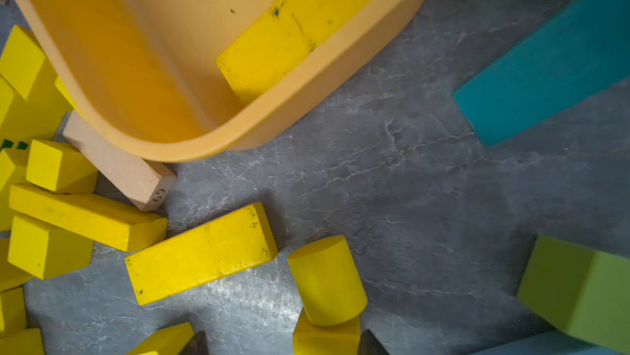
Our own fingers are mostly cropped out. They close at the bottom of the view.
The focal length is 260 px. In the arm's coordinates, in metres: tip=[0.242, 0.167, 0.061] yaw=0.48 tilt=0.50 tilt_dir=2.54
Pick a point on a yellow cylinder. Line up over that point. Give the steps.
Yellow cylinder: at (333, 294)
Where the gripper would land: (299, 306)
Error right in the image ≈ 0.018 m
Error up in the image ≈ 0.012 m
Image right, in the arm's axes = (cos(yaw), sin(yaw)) = (cos(0.48), sin(0.48)) = (0.887, 0.462)
Image up, in the arm's axes = (-sin(yaw), cos(yaw)) = (-0.462, 0.887)
Move = error right × image right + error up × image up = 0.018 × (0.887, 0.462) + 0.012 × (-0.462, 0.887) = (0.010, 0.019) m
Goal = tip + move = (0.242, 0.167) + (0.010, 0.019) = (0.252, 0.186) m
Distance to move = √(0.010² + 0.019²) = 0.021 m
Lined up before the move (within 0.02 m)? 0.021 ≥ 0.02, so no
